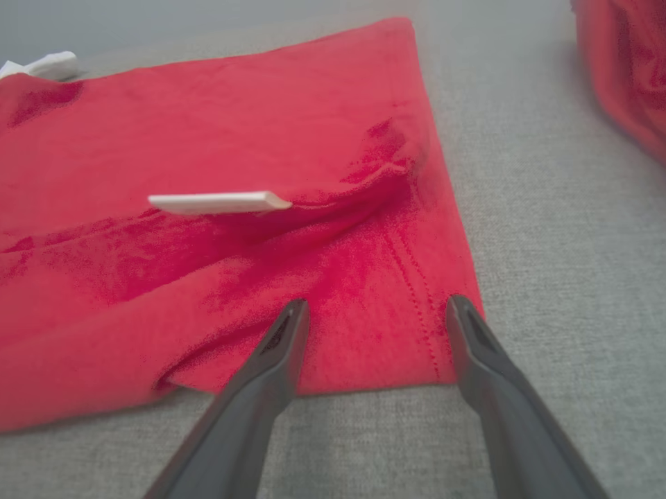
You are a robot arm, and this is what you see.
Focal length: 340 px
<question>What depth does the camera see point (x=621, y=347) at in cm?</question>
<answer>9.0</answer>
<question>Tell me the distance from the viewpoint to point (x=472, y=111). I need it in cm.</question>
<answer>16.7</answer>
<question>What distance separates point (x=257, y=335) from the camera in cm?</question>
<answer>11.0</answer>
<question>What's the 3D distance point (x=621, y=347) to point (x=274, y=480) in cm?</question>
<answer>10.8</answer>
